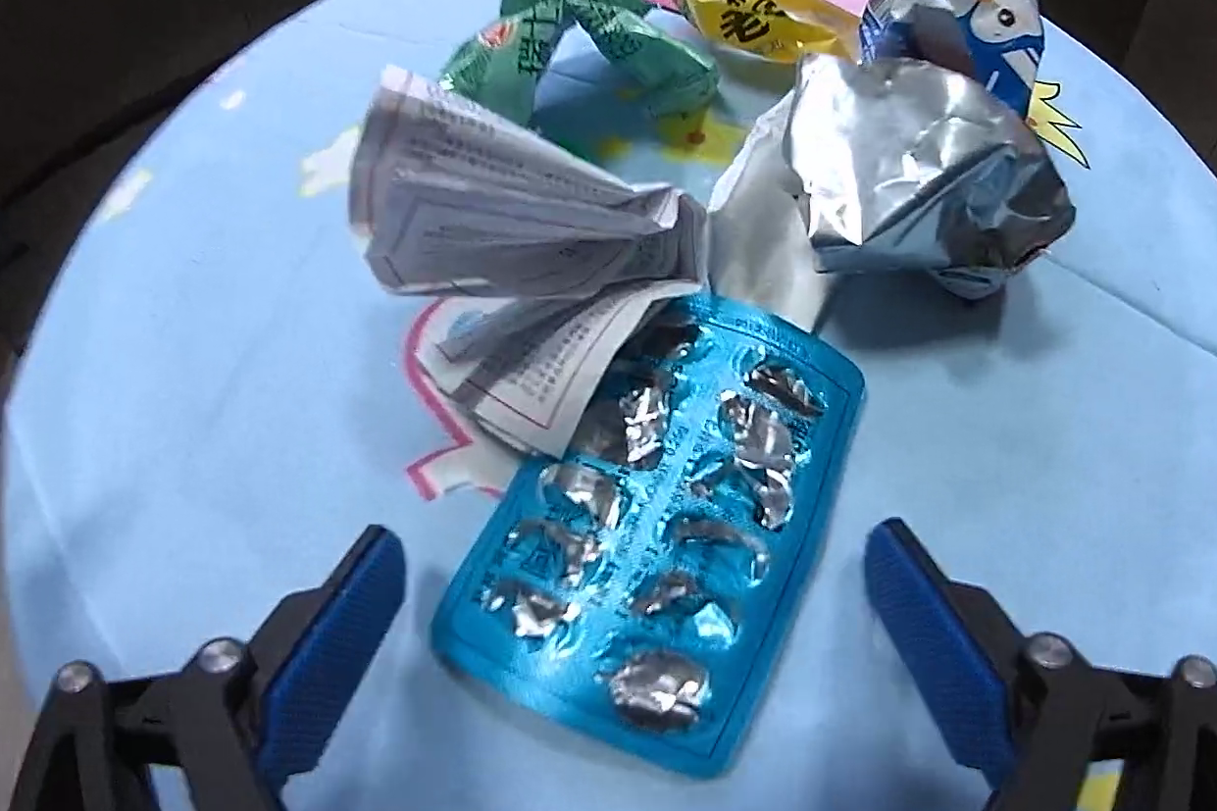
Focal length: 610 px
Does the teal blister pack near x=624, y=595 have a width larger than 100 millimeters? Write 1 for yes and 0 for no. 0
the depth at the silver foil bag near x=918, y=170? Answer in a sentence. The image puts the silver foil bag near x=918, y=170 at a depth of 116 millimeters.
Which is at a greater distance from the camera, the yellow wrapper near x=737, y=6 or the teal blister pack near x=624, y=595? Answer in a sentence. Comparing the yellow wrapper near x=737, y=6 with the teal blister pack near x=624, y=595, the object at greater depth is the yellow wrapper.
